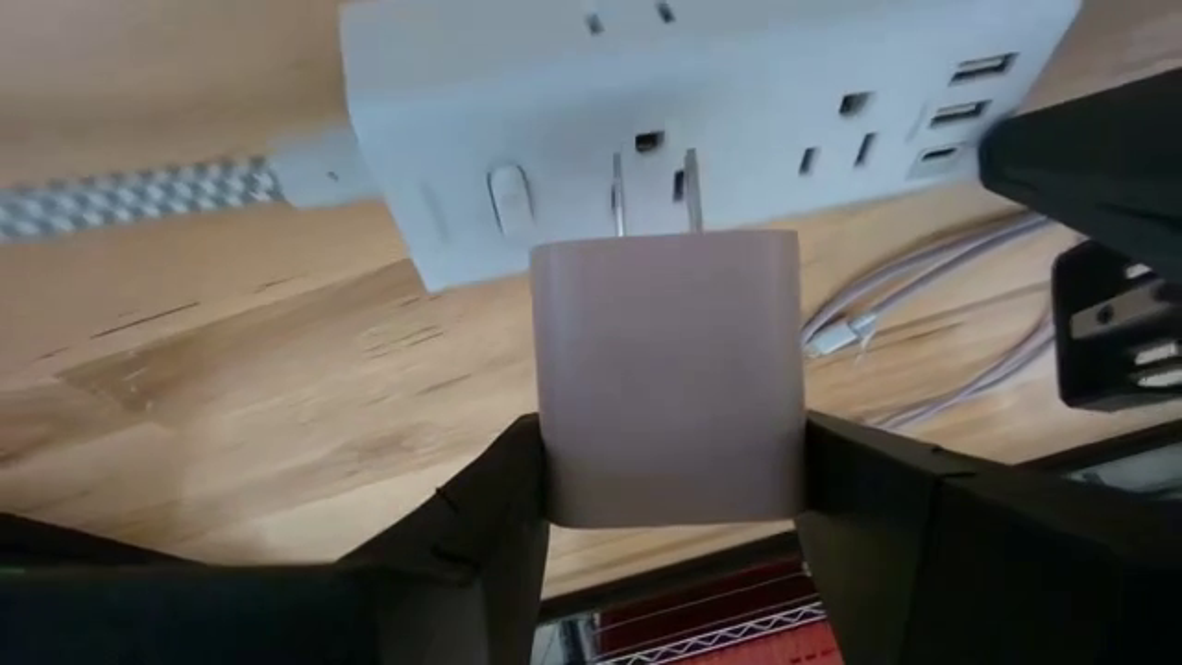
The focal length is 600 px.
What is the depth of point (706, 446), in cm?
8.5
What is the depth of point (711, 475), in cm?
8.5
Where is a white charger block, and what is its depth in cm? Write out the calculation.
Pixel: (667, 311)
Opposite edges: (664, 236), (677, 522)
Size in pixels = √((677 - 664)² + (522 - 236)²) = 286 px
Actual size ≈ 4.1 cm
Depth = focal length · actual size / size in pixels = 600 · 4.1 / 286 = 8.6 cm
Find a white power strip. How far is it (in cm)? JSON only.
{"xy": [835, 98], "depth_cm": 11.0}
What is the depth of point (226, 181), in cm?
13.3
